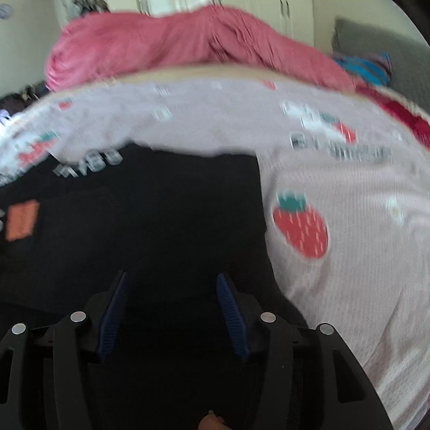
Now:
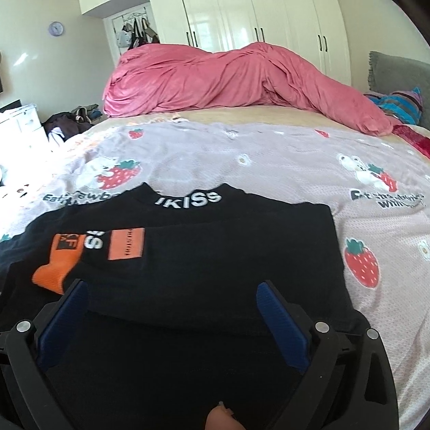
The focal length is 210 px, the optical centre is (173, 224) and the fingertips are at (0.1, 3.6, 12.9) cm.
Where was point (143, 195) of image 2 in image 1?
[46, 167]
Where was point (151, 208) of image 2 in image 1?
[51, 179]
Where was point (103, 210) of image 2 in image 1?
[11, 188]
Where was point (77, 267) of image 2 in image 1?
out of view
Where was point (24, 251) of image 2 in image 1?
out of view
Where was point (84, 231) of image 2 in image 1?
out of view
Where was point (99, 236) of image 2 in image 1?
[1, 217]
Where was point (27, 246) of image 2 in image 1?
out of view
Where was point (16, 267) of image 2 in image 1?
out of view
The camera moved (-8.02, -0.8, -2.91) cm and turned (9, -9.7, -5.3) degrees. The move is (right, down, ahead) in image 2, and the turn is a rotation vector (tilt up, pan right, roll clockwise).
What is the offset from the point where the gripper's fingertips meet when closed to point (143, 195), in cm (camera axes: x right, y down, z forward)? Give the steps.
Same point in image 1: (46, 167)
Lens distortion: too large to triangulate
Depth ≈ 31.3 cm
Right of the camera = (x − centre x) × depth / focal length = (143 − 173) × 31.3 / 210 = -4.5 cm
Down from the camera = (y − centre y) × depth / focal length = (195 − 224) × 31.3 / 210 = -4.3 cm
From the fingertips = (right, down, depth) − fingertips = (-4.5, -4.3, 31.3) − (0.1, 3.6, 12.9) = (-4.6, -7.9, 18.4) cm
Between the fingers? no
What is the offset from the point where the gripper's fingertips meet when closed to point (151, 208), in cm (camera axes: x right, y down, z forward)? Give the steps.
Same point in image 1: (51, 179)
Lens distortion: too large to triangulate
Depth ≈ 29.4 cm
Right of the camera = (x − centre x) × depth / focal length = (151 − 173) × 29.4 / 210 = -3.1 cm
Down from the camera = (y − centre y) × depth / focal length = (208 − 224) × 29.4 / 210 = -2.2 cm
From the fingertips = (right, down, depth) − fingertips = (-3.1, -2.2, 29.4) − (0.1, 3.6, 12.9) = (-3.2, -5.8, 16.5) cm
Between the fingers? no
